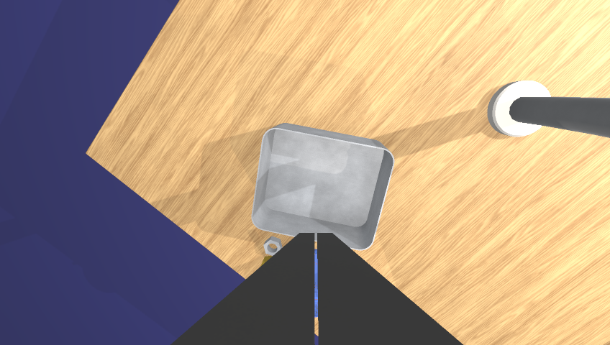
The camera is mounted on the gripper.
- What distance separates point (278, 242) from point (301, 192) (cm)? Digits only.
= 11.1
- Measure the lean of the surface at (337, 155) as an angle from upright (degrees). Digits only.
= 90
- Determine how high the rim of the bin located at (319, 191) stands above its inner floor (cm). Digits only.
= 8.8
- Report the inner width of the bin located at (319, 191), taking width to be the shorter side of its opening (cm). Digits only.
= 17.1
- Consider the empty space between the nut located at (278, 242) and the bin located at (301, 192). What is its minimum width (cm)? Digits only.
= 5.5
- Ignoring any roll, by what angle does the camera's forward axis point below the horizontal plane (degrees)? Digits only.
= 74
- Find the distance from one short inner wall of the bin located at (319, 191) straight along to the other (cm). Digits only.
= 20.3
